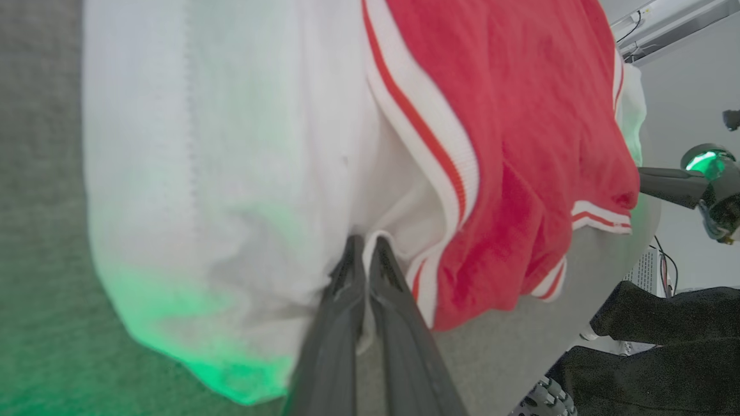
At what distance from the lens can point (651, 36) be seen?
3.811 feet

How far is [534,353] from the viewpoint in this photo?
160mm

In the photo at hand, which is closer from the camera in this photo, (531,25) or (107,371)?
(107,371)

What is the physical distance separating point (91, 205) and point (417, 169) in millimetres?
82

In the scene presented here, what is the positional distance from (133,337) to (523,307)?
0.156 meters

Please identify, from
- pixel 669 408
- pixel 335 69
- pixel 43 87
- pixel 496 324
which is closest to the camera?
pixel 43 87

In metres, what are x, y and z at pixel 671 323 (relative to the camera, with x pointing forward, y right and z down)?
(0.713, 0.696, 0.267)

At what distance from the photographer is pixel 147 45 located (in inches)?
2.77

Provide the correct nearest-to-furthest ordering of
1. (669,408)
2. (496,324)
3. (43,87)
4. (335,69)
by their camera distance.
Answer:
(43,87) < (335,69) < (496,324) < (669,408)

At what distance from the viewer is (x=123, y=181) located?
6.7 centimetres

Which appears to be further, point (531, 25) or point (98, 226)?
point (531, 25)

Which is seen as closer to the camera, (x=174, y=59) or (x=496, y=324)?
(x=174, y=59)

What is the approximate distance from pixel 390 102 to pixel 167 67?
62 mm

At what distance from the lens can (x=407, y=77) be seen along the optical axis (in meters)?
0.101

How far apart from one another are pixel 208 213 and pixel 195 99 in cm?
2.9

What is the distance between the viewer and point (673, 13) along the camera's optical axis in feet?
3.415

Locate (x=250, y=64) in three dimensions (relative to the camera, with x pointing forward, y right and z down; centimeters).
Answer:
(8.1, -3.2, -3.8)

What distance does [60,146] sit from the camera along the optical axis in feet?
0.196

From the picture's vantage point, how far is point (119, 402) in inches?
2.50

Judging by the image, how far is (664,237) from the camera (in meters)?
1.056

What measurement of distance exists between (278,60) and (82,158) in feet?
0.166

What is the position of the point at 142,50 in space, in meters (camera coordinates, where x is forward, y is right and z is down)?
(0.070, -0.053, -0.037)

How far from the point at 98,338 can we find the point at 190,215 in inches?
1.20
